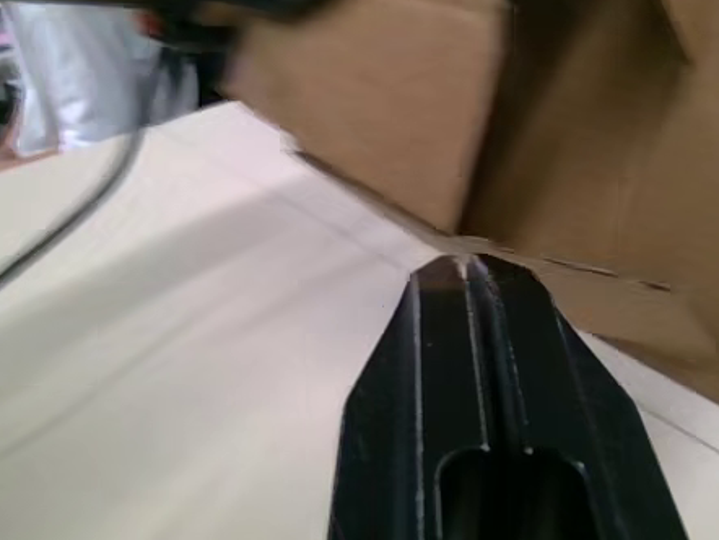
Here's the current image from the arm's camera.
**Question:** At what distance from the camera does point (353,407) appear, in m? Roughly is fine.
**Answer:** Around 0.07 m

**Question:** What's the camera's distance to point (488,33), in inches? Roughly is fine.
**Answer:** Around 5 in

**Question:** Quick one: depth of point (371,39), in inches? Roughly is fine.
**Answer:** Around 6 in

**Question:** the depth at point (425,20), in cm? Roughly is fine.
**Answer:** Around 13 cm

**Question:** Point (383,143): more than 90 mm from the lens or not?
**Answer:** Yep

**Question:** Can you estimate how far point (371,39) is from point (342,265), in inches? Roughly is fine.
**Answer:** Around 12 in

